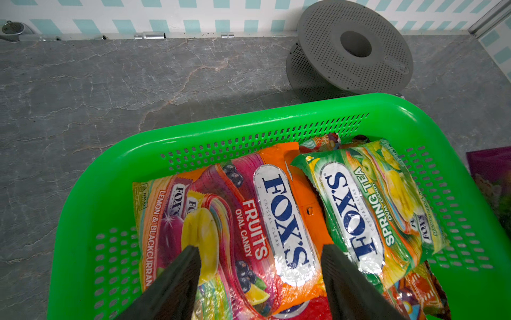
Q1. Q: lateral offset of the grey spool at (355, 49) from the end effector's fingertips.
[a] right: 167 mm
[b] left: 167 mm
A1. a

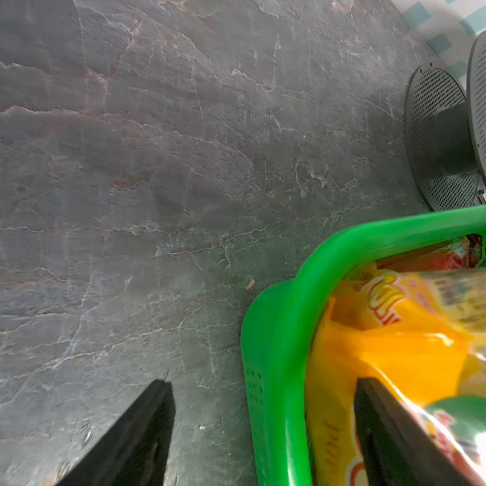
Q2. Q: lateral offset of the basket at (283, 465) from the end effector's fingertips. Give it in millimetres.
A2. Right: 9 mm

